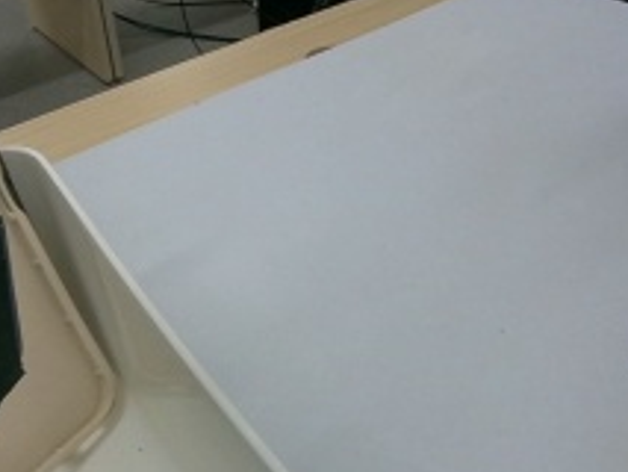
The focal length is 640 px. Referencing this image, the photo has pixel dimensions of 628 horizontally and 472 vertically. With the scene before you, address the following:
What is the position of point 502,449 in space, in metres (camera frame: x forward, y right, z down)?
(0.259, 0.073, 0.083)

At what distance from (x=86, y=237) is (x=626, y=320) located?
24.7cm

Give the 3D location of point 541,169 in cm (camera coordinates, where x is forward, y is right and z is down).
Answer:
(40.3, 14.0, -4.2)

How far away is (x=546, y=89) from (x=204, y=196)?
0.271m

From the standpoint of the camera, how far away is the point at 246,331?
299mm

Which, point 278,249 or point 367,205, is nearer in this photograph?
point 278,249

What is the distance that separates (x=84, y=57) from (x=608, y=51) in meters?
1.665

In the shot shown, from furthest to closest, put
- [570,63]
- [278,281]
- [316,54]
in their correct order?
[316,54] → [570,63] → [278,281]

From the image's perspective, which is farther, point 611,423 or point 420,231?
point 420,231

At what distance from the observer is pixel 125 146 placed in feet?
1.352

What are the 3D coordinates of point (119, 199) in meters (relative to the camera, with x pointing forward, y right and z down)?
(0.371, -0.115, -0.022)

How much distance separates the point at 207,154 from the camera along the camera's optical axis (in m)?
0.406

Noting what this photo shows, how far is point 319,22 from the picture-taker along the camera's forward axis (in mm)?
611

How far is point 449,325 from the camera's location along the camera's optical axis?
1.003 ft

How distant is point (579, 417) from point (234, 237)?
0.603 feet

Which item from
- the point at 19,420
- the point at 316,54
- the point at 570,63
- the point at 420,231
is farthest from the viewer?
the point at 316,54

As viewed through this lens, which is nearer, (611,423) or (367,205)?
(611,423)

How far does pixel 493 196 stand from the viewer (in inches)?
15.01

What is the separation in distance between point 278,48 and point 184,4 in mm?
1749

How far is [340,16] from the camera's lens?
24.53 inches

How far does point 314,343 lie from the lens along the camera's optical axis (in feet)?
0.966

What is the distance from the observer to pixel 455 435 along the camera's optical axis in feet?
0.864

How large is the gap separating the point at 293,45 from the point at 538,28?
0.704 feet
